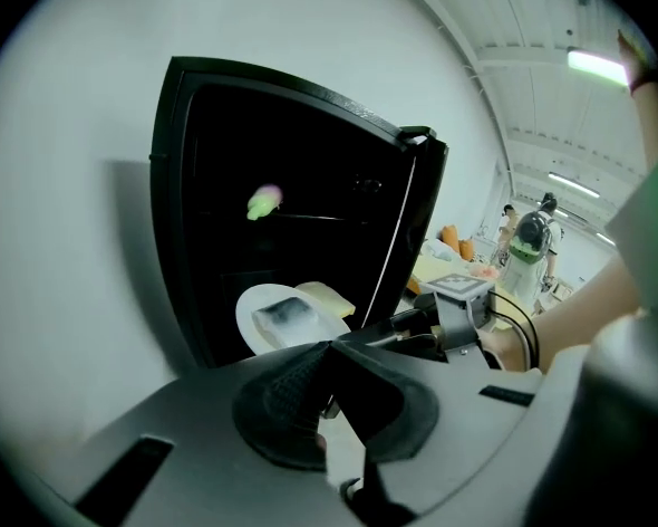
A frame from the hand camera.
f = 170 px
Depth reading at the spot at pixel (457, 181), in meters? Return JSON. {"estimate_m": 1.51}
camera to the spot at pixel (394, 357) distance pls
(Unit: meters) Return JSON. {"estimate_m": 0.08}
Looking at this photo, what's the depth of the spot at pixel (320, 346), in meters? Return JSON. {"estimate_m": 0.10}
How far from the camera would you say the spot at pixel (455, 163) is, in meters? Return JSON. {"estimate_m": 1.35}
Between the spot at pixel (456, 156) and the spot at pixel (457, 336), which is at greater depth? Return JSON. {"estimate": "spot at pixel (456, 156)"}
